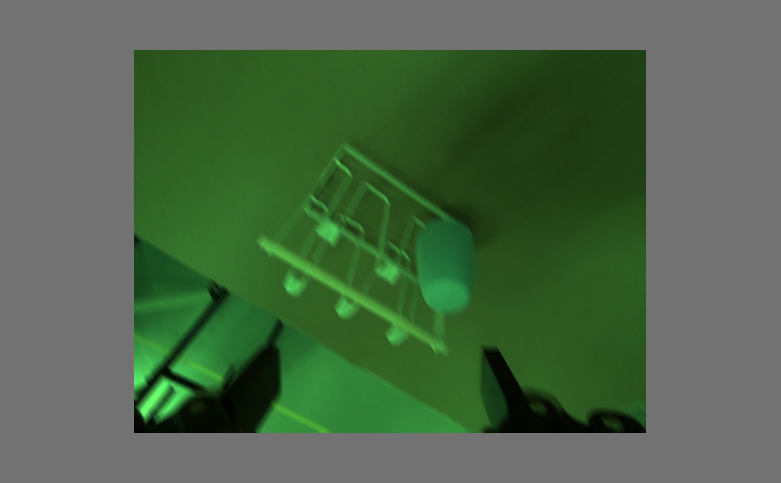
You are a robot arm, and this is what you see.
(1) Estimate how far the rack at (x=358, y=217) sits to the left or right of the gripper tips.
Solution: Left: 6.1 centimetres
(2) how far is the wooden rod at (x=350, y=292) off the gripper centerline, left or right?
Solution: Left: 5.0 centimetres
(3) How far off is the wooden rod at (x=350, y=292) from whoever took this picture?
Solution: 38.2 centimetres
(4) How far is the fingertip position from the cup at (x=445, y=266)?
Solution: 23.4 centimetres
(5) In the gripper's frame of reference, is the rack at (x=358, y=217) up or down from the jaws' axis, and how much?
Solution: Up: 4.2 centimetres
